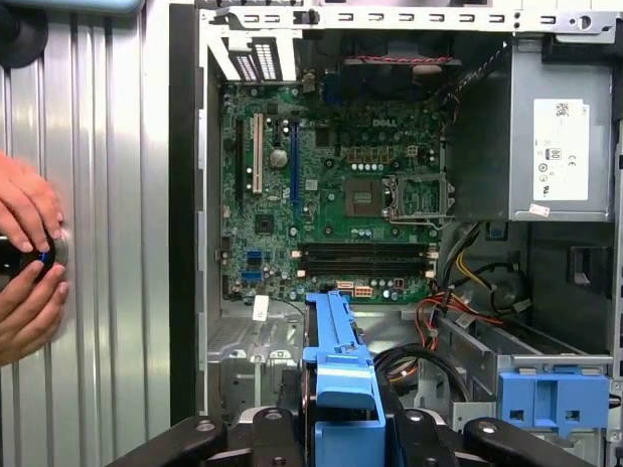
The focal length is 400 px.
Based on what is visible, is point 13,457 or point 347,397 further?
point 13,457

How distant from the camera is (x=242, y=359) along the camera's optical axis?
1.017 feet

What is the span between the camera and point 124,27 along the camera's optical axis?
45.5 centimetres

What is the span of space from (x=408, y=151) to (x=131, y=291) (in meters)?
0.355

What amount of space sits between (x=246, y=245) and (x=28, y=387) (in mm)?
315

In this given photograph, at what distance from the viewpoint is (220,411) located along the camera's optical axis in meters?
0.456

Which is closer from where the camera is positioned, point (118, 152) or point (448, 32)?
point (448, 32)

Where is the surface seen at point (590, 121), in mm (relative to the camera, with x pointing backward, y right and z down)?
(-304, 215, -86)

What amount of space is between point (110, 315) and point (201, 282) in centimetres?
23.8

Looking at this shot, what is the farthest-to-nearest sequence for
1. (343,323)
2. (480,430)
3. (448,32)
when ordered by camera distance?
(448,32) → (343,323) → (480,430)

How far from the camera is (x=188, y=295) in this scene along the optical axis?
0.293 meters

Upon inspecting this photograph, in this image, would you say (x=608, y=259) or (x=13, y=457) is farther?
(x=13, y=457)

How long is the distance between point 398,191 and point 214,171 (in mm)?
200

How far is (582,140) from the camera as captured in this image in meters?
0.305

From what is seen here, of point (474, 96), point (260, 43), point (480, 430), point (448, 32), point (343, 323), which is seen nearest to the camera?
point (480, 430)

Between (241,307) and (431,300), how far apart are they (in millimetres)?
210

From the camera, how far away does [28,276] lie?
42.3 centimetres

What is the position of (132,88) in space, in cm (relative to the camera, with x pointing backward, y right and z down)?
(-45.8, -20.7, -16.9)

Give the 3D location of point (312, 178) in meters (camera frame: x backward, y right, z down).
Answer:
(-0.445, 0.001, -0.061)

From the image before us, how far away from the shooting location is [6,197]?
40.6 cm

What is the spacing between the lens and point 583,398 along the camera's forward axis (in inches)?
11.78

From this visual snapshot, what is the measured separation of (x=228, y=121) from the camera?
1.450 ft

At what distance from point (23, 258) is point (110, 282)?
90 mm
